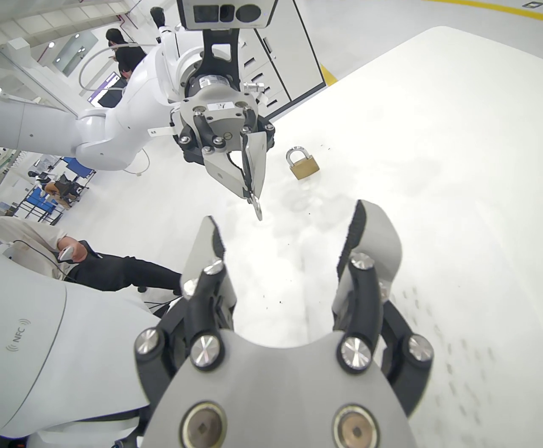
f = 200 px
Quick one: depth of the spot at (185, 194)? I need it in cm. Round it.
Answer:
Around 218 centimetres.
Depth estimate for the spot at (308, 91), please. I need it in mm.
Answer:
Around 1987 millimetres.
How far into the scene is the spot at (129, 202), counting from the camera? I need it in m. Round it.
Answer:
Around 2.95 metres.
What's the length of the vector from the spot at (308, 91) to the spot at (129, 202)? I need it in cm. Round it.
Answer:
Around 293 centimetres.
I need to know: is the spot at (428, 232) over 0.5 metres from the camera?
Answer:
No.
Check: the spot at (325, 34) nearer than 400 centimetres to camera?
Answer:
Yes.
